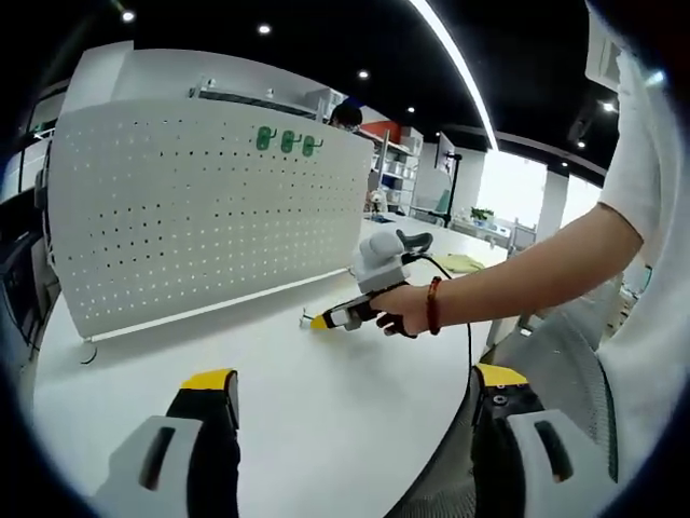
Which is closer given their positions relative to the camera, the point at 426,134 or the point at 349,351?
the point at 349,351

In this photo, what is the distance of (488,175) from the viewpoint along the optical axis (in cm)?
454.3

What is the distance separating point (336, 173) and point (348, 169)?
4.2 centimetres

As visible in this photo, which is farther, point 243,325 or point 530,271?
point 243,325

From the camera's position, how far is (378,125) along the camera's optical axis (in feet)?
13.379

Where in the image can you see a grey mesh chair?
(582, 345)

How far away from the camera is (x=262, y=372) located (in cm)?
27.4

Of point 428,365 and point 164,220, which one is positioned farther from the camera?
point 428,365

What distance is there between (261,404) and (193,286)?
23.9cm

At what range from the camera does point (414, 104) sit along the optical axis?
3685mm

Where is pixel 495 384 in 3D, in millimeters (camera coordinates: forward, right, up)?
(76, 64, -53)

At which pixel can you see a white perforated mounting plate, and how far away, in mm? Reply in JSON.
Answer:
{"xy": [205, 217], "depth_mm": 314}

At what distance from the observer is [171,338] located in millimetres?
275

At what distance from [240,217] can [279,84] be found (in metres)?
3.177

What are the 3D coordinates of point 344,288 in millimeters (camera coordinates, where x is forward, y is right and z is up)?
(553, -14, -59)

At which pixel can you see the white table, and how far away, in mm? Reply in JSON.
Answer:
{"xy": [303, 410], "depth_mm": 231}

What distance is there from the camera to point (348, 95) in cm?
325.0

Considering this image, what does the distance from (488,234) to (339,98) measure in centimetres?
293.1

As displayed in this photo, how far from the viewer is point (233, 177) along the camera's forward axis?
12.85 inches

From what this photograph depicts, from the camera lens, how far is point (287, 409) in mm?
227
